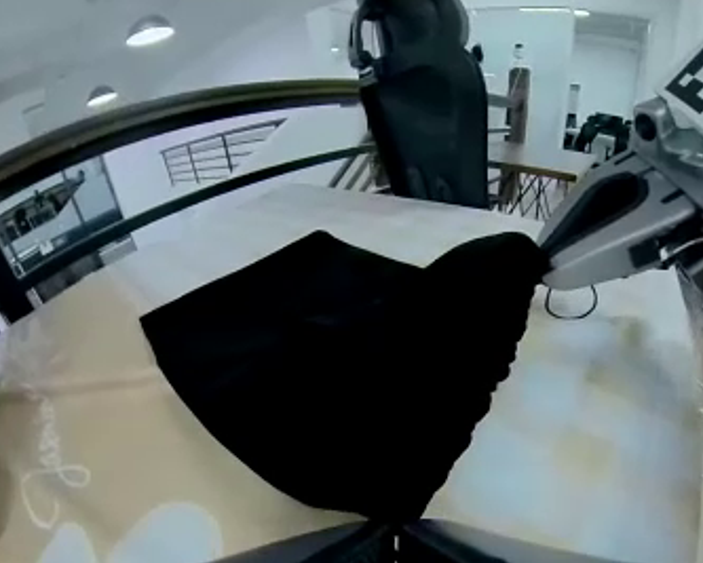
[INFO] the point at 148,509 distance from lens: 133 millimeters
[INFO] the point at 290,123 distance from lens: 2684 millimeters
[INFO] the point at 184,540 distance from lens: 116 millimeters
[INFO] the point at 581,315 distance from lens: 237 millimeters
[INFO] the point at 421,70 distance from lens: 479 millimeters
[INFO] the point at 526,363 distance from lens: 195 millimeters
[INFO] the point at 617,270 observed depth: 150 millimeters
